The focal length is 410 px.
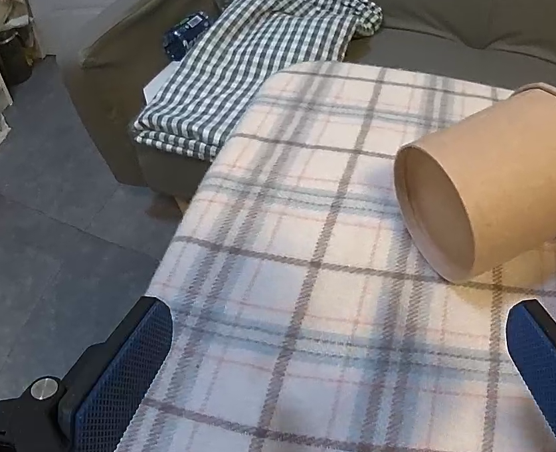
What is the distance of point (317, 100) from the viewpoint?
0.30 m

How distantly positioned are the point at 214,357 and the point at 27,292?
33.43 inches

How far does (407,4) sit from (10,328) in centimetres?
113.3

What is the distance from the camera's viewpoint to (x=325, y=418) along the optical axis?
16.4 centimetres

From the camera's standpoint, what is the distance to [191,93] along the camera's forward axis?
0.63 m

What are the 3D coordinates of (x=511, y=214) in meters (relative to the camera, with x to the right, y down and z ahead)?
(0.097, -0.003, 0.152)

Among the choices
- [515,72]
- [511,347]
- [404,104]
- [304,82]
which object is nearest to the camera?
[511,347]

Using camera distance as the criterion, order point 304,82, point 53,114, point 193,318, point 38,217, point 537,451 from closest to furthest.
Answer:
point 537,451
point 193,318
point 304,82
point 38,217
point 53,114

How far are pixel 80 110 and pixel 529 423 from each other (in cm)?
75.1

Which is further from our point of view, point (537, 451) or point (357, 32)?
point (357, 32)

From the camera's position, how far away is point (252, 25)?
0.70 metres

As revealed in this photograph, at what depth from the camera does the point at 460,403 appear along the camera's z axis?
0.526 ft

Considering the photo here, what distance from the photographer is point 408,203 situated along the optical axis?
0.21 meters

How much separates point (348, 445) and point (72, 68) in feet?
2.17

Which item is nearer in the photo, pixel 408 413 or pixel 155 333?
pixel 155 333

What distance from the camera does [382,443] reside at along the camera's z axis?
0.15 metres

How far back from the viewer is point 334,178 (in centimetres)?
25.2

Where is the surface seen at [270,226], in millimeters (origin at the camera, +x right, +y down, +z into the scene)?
(-4, 0, 232)

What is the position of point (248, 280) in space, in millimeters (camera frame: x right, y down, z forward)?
(-16, 28, 212)

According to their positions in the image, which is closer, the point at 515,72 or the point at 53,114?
the point at 515,72

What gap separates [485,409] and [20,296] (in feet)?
3.15

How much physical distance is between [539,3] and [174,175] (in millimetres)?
807

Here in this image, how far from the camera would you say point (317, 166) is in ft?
0.85
